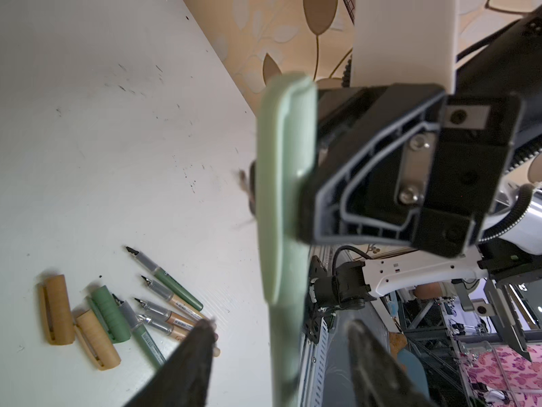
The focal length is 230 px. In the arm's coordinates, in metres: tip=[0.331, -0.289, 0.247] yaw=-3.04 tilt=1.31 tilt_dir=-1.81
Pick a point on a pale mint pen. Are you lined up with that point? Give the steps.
Pale mint pen: at (138, 331)
Going straight down, the gripper lands at: (279, 334)
Error right in the picture ≈ 0.034 m (measured parallel to the ground, though from here the point appears left of the landing spot)
Error up in the picture ≈ 0.036 m
Picture right, in the arm's axes = (cos(yaw), sin(yaw)) = (cos(-3.04), sin(-3.04)) = (-0.995, -0.101)
Picture up, in the arm's axes = (-sin(yaw), cos(yaw)) = (0.101, -0.995)
Move = error right · picture right + error up · picture up = 0.034 · (-0.995, -0.101) + 0.036 · (0.101, -0.995) = (-0.030, -0.039) m
New position = tip + move = (0.331, -0.289) + (-0.030, -0.039) = (0.301, -0.328) m
Distance to move = √((-0.030)² + (-0.039)²) = 0.049 m
Lined up (within 0.02 m)? 0.049 ≥ 0.02, so no
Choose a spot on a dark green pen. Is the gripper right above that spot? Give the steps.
Dark green pen: at (170, 283)
Going straight down, the gripper lands at: (279, 334)
Error right in the picture ≈ 0.051 m (measured parallel to the ground, though from here the point appears left of the landing spot)
Error up in the picture ≈ 0.089 m
Picture right, in the arm's axes = (cos(yaw), sin(yaw)) = (cos(-3.04), sin(-3.04)) = (-0.995, -0.101)
Picture up, in the arm's axes = (-sin(yaw), cos(yaw)) = (0.101, -0.995)
Move = error right · picture right + error up · picture up = 0.051 · (-0.995, -0.101) + 0.089 · (0.101, -0.995) = (-0.042, -0.094) m
New position = tip + move = (0.331, -0.289) + (-0.042, -0.094) = (0.289, -0.383) m
Distance to move = √((-0.042)² + (-0.094)²) = 0.103 m
Lined up (within 0.02 m)? 0.103 ≥ 0.02, so no
